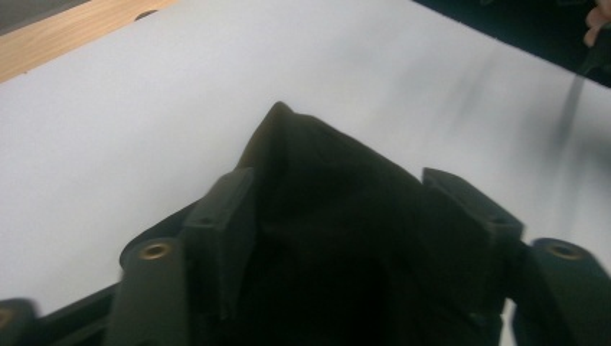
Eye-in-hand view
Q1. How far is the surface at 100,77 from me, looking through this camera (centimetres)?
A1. I'd say 28.7 cm.

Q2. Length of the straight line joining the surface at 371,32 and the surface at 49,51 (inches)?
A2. They're about 13.7 in apart.

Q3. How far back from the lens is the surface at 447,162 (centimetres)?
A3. About 27.9 cm from the camera.

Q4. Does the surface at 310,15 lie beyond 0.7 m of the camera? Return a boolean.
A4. False

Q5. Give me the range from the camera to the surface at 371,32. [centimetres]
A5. I'd say 37.4 cm.

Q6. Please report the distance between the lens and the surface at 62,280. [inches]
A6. 7.6 in from the camera.

